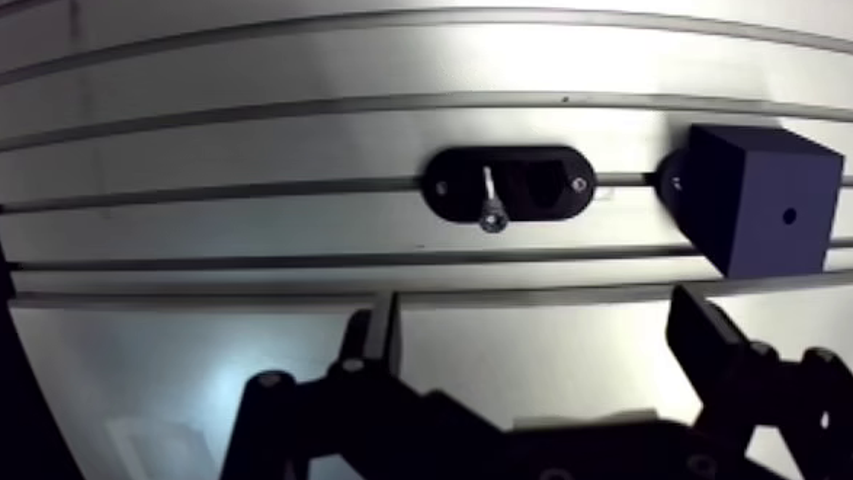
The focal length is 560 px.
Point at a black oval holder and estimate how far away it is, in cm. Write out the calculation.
Location: (545, 186)
Edges: (419, 189), (595, 189)
Span in pixels = 595 − 419 = 176 px
True span ≈ 10.6 cm
Depth = focal length × true span / span in pixels = 560 × 10.6 / 176 = 33.7 cm
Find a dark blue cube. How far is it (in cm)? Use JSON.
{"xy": [756, 179], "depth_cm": 26.2}
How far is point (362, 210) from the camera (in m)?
0.343
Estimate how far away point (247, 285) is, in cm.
36.3
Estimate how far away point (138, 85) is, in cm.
30.9
